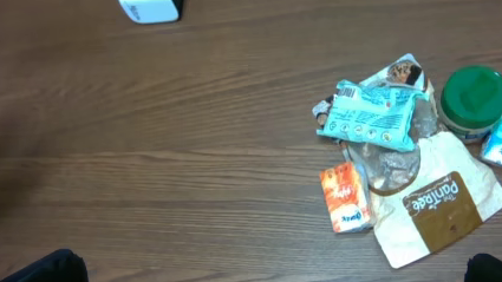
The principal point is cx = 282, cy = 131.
Q1. How is the green-lidded jar positioned relative to the camera? Give its x, y, z in millimetres, where the axes are x right, y down, z forward.
A1. 203, -37, 399

Q2. Hey, could you tell me where the teal packet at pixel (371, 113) sits relative to the gripper camera? Give me x, y, z in millimetres, with the axes defined as x right, y down, z forward.
A2. 105, -21, 453

